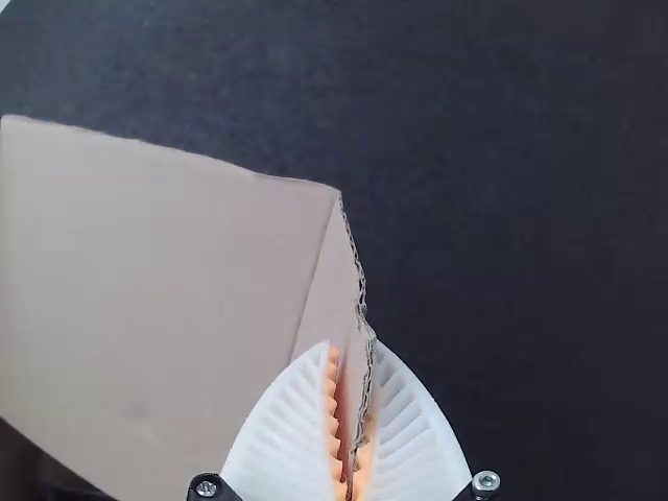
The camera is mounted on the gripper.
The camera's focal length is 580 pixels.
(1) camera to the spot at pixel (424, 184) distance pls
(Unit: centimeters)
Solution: about 32.2 cm
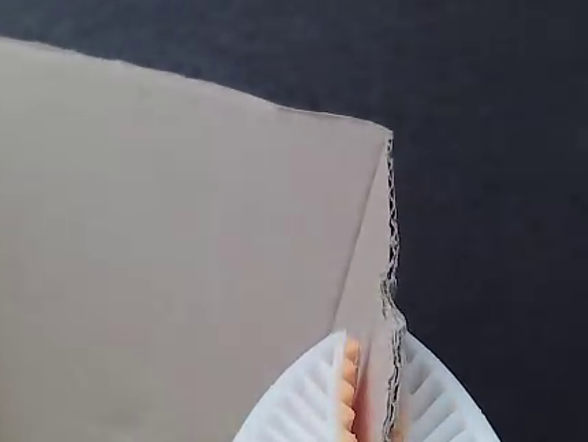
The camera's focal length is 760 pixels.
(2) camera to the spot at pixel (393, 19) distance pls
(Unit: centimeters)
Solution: about 35.6 cm
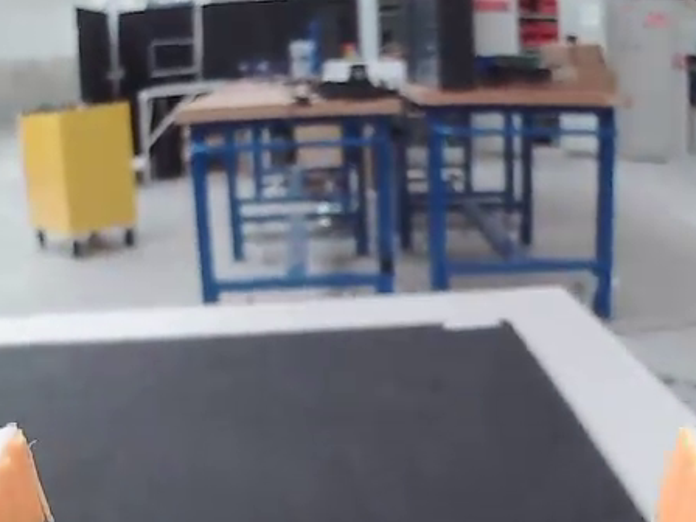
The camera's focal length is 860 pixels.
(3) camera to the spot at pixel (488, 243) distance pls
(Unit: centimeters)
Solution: about 488.7 cm
